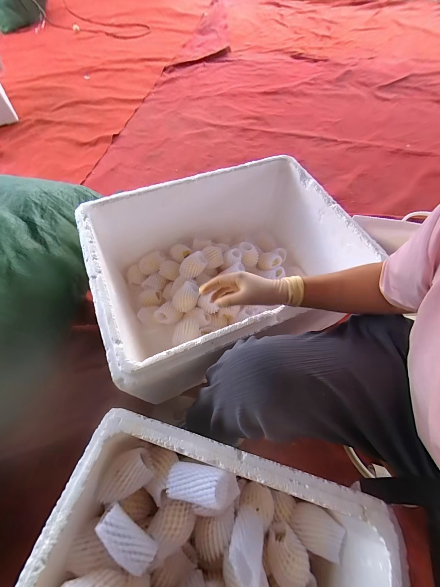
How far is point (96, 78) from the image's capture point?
5.214 feet

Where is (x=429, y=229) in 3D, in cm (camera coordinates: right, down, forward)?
(20.5, -6.3, 24.0)

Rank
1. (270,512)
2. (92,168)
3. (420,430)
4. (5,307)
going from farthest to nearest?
(92,168), (5,307), (270,512), (420,430)

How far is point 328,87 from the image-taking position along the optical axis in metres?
1.725

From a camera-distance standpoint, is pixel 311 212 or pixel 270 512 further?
pixel 311 212

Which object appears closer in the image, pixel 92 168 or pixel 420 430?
pixel 420 430

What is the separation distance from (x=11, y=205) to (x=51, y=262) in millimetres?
155

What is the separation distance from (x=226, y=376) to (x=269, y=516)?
0.983 ft

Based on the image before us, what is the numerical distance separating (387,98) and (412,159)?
804 mm

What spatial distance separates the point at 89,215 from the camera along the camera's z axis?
0.550m

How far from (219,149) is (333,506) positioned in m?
1.398

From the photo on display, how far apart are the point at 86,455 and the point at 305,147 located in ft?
4.939

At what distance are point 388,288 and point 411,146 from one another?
1.502 m

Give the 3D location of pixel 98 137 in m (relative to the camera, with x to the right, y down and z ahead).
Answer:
(-0.644, -0.823, 1.294)

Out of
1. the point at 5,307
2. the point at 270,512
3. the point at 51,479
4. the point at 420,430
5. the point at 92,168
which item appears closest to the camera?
the point at 420,430

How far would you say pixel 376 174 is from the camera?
1.191 meters

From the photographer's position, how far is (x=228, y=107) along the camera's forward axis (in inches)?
58.56

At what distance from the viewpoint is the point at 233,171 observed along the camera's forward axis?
651 millimetres

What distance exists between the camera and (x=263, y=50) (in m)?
2.082

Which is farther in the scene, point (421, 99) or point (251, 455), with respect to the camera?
point (421, 99)

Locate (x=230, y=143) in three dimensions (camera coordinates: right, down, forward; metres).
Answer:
(0.055, -0.800, 1.306)

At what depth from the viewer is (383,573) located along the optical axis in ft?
0.997

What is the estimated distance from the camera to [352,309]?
15.91 inches
